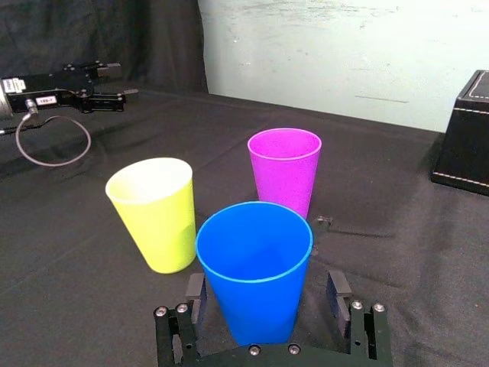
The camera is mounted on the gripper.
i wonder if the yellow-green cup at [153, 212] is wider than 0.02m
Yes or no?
yes

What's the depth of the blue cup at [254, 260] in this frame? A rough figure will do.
Roughly 0.21m from the viewpoint.

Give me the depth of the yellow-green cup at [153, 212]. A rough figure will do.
The yellow-green cup at [153, 212] sits about 0.20m away.

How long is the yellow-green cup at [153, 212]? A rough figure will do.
I'd put the yellow-green cup at [153, 212] at 0.09m.

